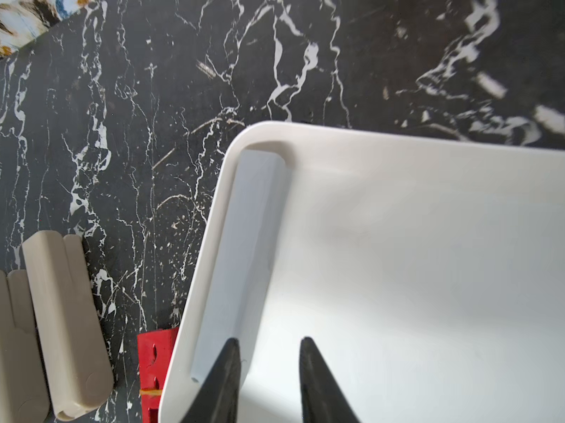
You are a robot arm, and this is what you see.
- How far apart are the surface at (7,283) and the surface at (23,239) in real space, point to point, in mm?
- About 53 millimetres.
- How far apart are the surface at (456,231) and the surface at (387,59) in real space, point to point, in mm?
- About 114 millimetres.
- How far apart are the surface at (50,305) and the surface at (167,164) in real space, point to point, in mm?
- About 138 millimetres.
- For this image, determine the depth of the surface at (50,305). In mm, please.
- About 179 millimetres.
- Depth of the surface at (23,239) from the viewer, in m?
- About 0.253 metres.
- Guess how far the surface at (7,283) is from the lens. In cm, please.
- About 22.0 centimetres.
